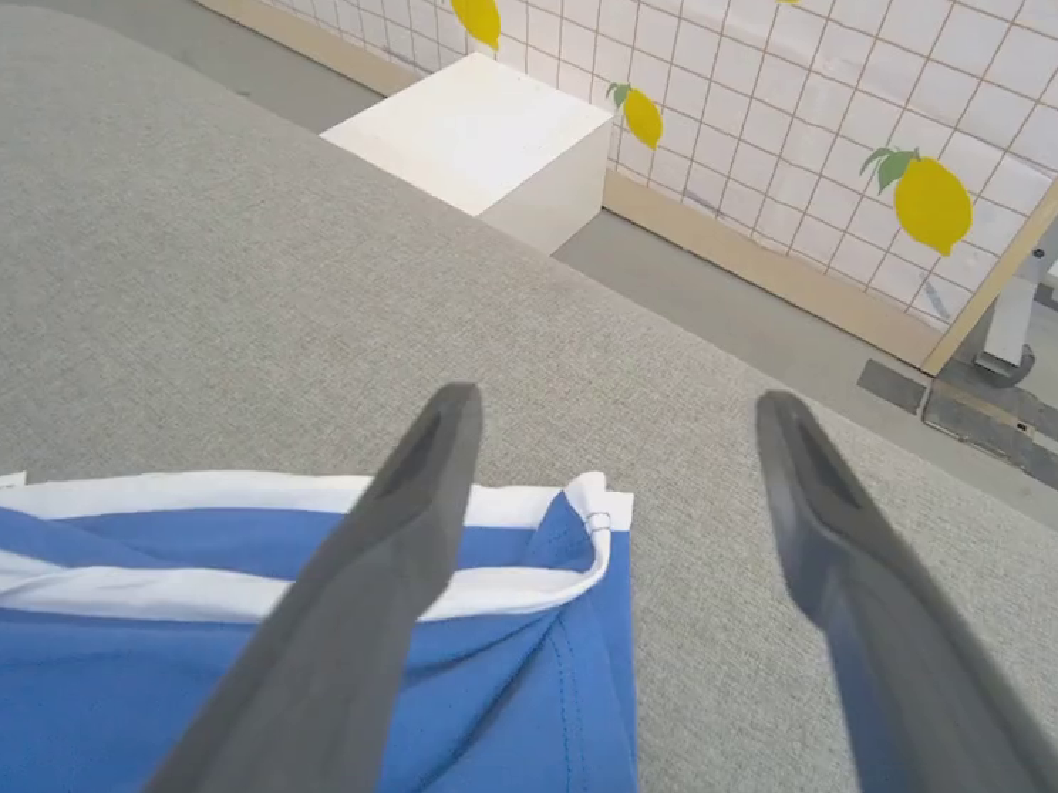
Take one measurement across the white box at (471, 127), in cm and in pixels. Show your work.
Real span ≈ 27.2 cm
Edges: (400, 91), (601, 195)
Span in the image = sqrt((601 - 400)^2 + (195 - 91)^2) = 226 px
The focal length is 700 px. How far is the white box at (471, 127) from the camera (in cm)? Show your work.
Distance = focal length * real span / span in the image = 700 * 27.2 / 226 = 84.2 cm
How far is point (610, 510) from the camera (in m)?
0.263
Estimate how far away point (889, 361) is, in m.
0.816
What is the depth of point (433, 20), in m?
0.917
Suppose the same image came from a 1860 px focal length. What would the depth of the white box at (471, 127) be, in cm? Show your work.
Distance = focal length * real span / span in the image = 1860 * 27.2 / 226 = 223.9 cm
